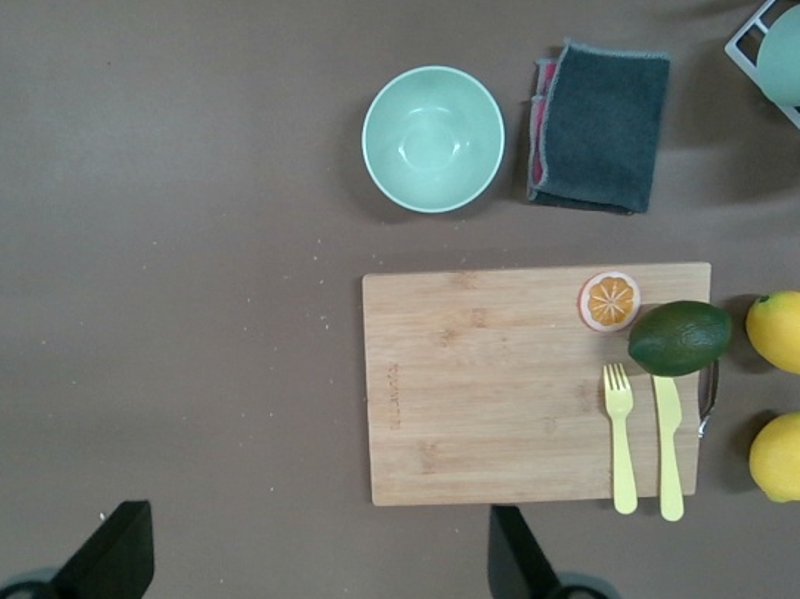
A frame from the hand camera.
* **fingertip centering move for the green bowl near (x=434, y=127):** 7.8cm to the right, then 18.3cm up
* **the green bowl approach depth from the fingertips:** 37.4cm
* **forward distance from the jaw tips along the gripper's axis to the cutting board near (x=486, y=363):** 38.8cm
* **lateral gap from the fingertips to the cutting board:** 13.3cm to the right
